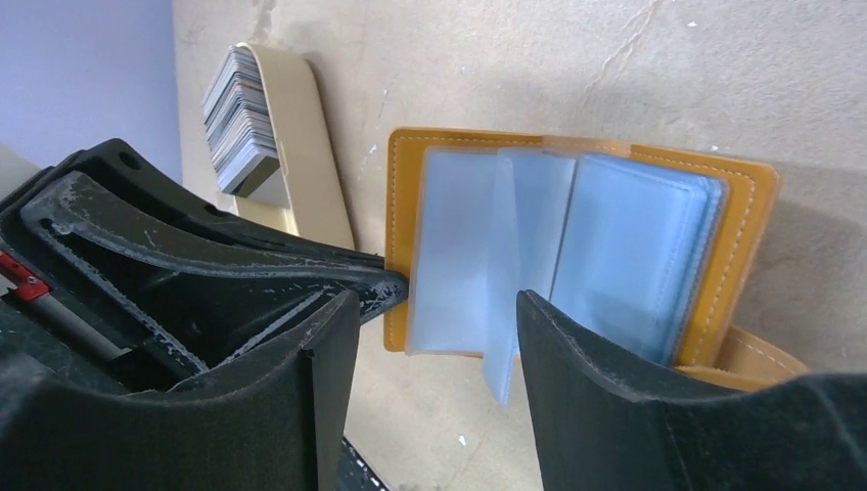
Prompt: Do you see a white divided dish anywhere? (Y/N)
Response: N.

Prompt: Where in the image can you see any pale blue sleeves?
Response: [624, 246]

